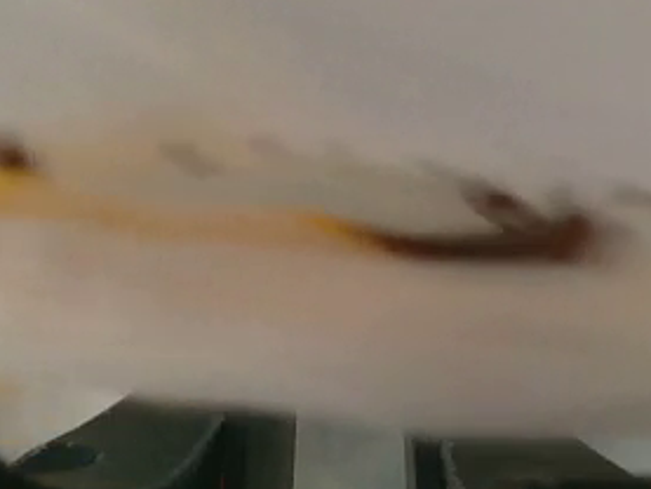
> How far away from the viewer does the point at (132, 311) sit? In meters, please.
Depth: 0.147 meters.
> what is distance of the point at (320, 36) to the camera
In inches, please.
It's 5.9 inches away.
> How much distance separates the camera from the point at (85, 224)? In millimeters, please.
Looks like 151 millimeters.
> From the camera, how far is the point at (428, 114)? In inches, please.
It's 6.1 inches away.
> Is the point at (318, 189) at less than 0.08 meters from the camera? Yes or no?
no
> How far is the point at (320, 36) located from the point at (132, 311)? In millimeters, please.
About 53 millimeters.
